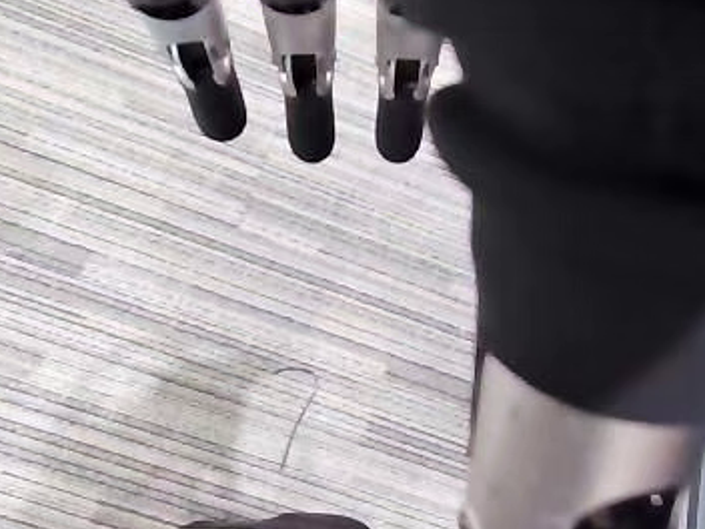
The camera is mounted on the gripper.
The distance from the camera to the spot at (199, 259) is 0.611 meters.
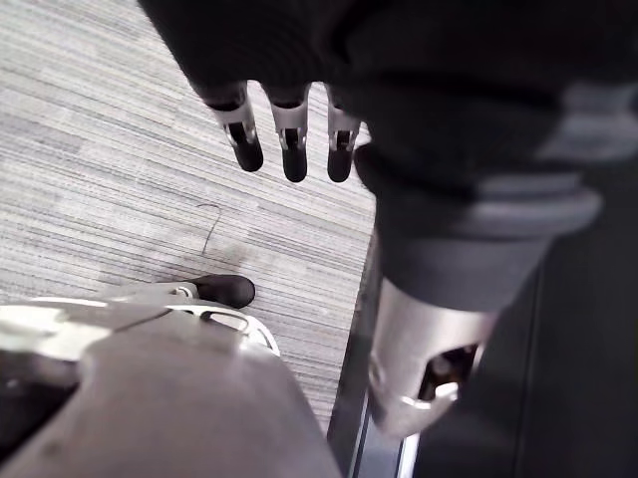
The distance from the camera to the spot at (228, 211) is 0.578 meters.
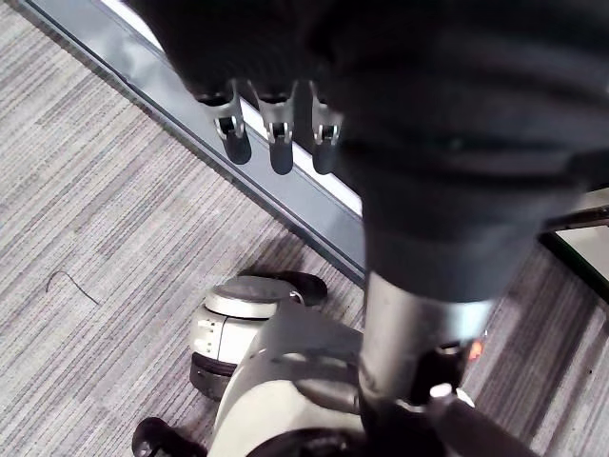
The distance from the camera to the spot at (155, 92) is 0.453 meters.
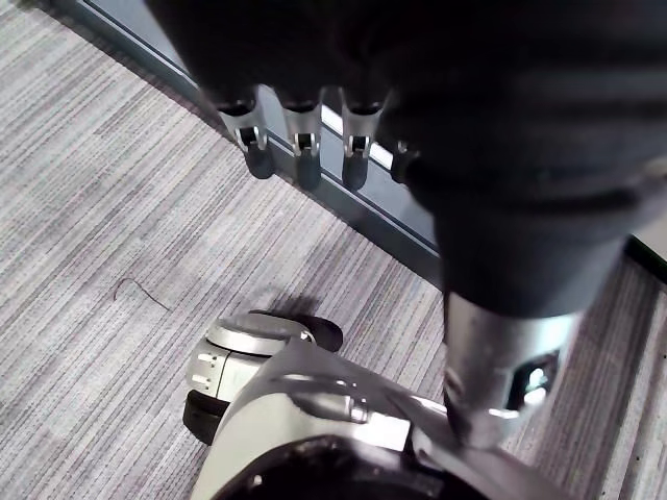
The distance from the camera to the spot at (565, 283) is 0.066 meters.
